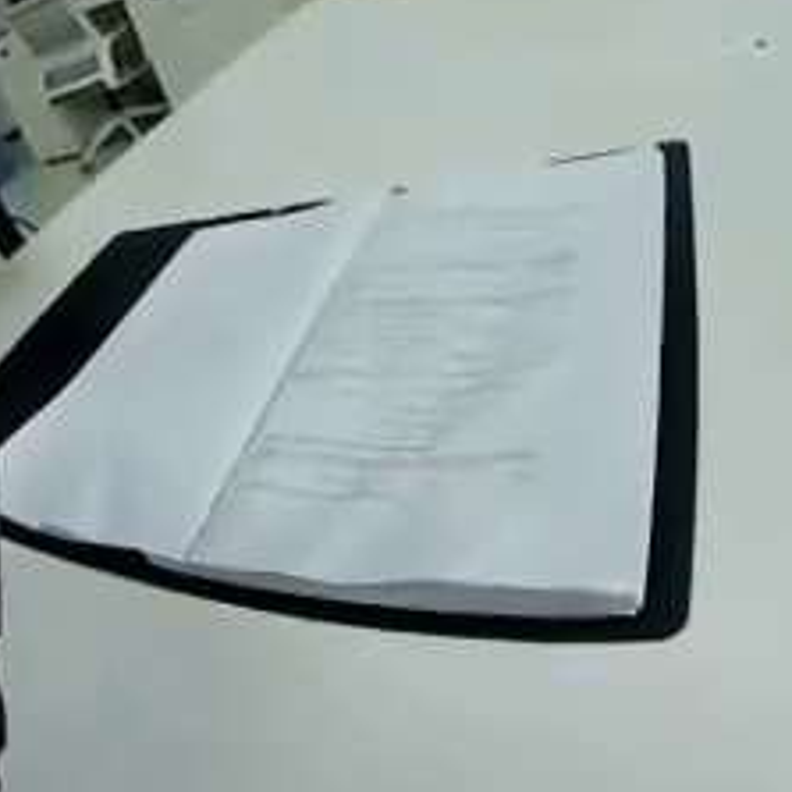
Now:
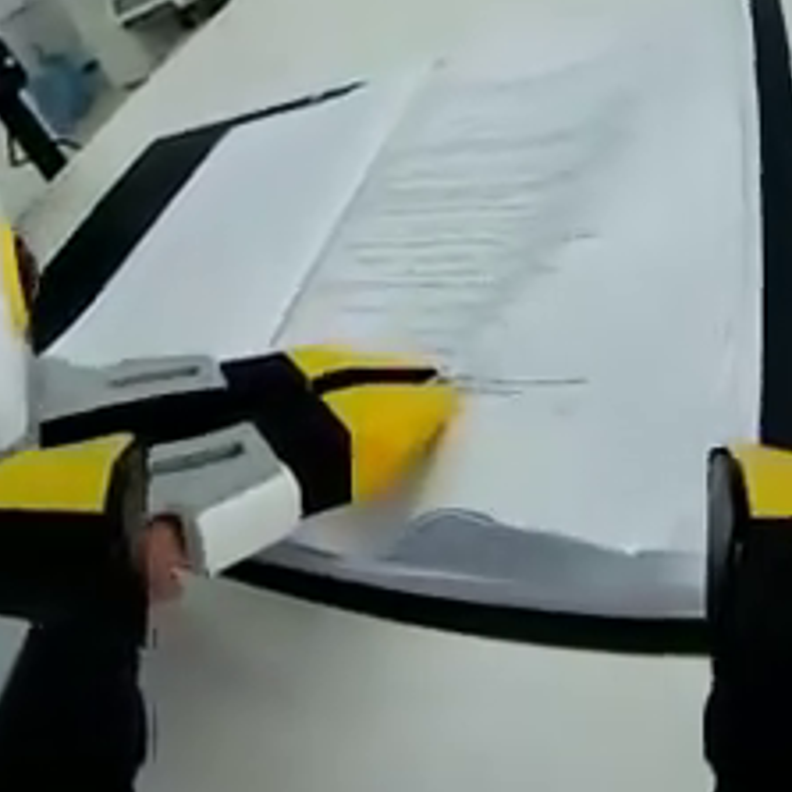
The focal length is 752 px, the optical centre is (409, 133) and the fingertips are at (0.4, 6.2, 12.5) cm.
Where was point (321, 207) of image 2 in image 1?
[293, 311]
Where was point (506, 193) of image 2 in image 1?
[456, 305]
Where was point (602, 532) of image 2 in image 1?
[534, 578]
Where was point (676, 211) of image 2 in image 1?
[596, 335]
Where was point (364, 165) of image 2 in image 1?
[331, 276]
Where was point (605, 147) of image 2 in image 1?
[539, 278]
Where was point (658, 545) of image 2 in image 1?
[574, 584]
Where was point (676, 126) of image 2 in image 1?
[598, 264]
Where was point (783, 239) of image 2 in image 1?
[676, 368]
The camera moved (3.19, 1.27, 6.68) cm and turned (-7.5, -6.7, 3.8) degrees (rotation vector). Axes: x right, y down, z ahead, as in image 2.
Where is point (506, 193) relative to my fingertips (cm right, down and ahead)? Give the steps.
Same point in image 1: (456, 305)
Lens distortion: small
With the camera's turn undone = (456, 305) rotated by (7.5, 6.7, -3.8) degrees = (552, 199)
Disparity in x = 552 - 506 = 46 px
Pixels from centre = 552 - 409 = 143 px
Depth = (focal length × move right - pixels from centre × move ahead) / disparity = (752 × 3.19 - 143 × 6.68) / 46 = (2398.88 - 955.24) / 46 = 1443.64 / 46 = 31.4 cm
Right of the camera = (x - centre x) × depth / focal length = (506 - 409) × 31.4 / 752 = 4.1 cm
Down from the camera = (y - centre y) × depth / focal length = (193 - 133) × 31.4 / 752 = 2.5 cm
Offset = (right, down, depth) - fingertips = (4.1, 2.5, 31.4) - (0.4, 6.2, 12.5) = (3.7, -3.7, 18.9) cm
Is that point where the fingertips would close? no
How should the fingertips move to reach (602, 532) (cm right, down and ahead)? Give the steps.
Same point in image 1: (534, 578)
Lens distortion: too large to triangulate
Estimated depth ≈ 16.2 cm
Right of the camera ≈ 4.7 cm
Down from the camera ≈ 9.8 cm
Offset = (right, down, depth) - fingertips = (4.7, 9.8, 16.2) - (0.4, 6.2, 12.5) = (4.3, 3.6, 3.7) cm
Is that point where the fingertips would close? no
